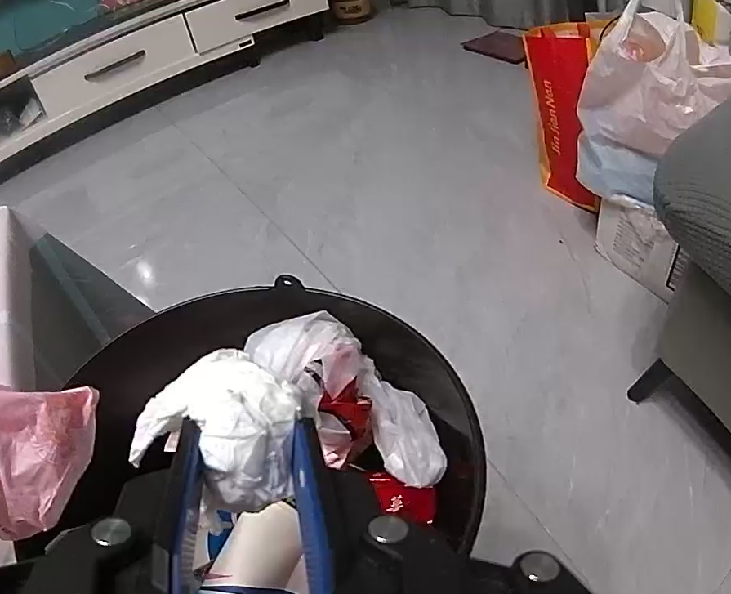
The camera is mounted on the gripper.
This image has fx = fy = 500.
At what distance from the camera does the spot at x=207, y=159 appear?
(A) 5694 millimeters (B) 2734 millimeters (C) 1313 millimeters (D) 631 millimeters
C
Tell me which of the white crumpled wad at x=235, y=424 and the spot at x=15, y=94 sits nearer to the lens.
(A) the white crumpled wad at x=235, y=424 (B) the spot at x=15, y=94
A
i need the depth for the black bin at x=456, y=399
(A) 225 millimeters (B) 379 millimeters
A
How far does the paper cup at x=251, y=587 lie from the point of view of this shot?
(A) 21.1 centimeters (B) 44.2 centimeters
A
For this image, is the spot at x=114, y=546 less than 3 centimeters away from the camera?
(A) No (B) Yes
A
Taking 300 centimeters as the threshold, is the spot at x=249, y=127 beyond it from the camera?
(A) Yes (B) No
B
